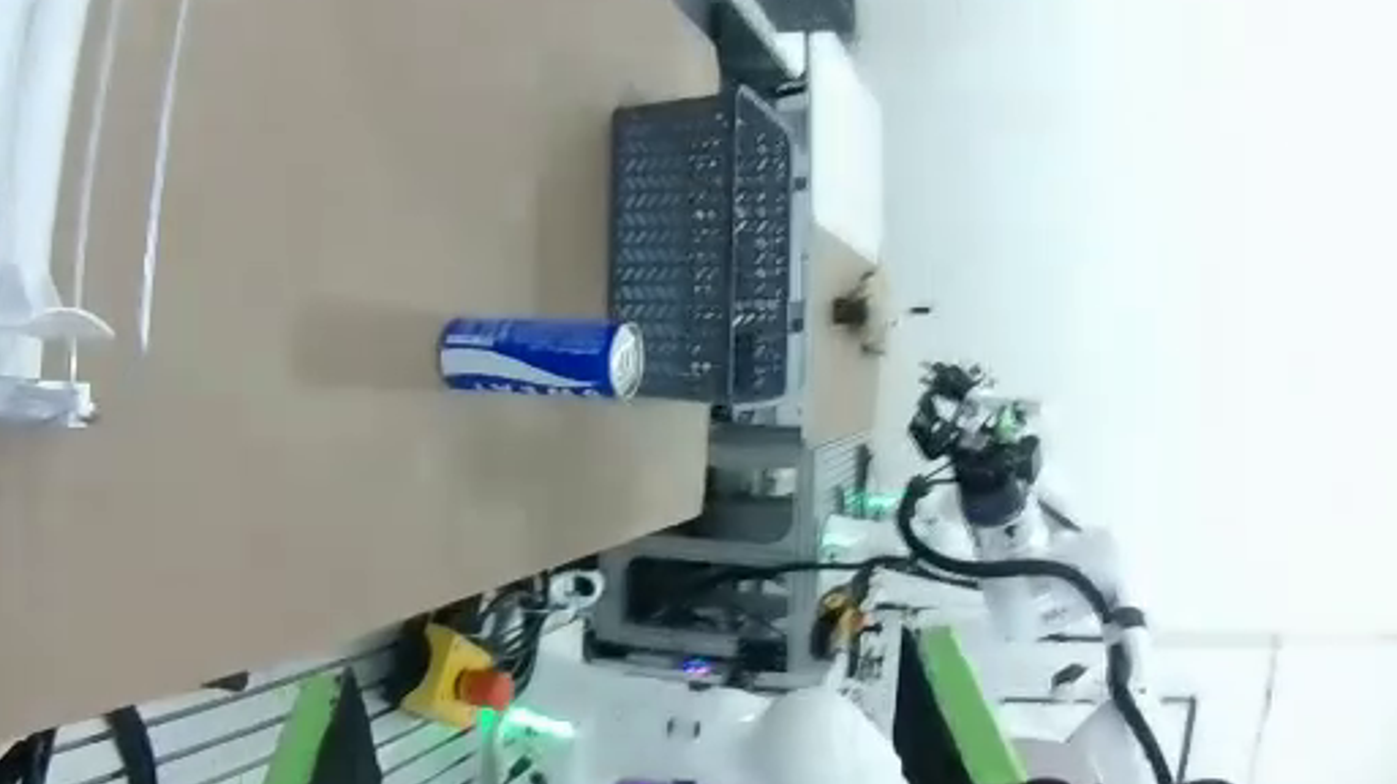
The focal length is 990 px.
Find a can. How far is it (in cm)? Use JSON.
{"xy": [540, 357], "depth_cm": 64.2}
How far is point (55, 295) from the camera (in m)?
0.390
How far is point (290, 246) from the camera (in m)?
0.534
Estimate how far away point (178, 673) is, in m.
0.462
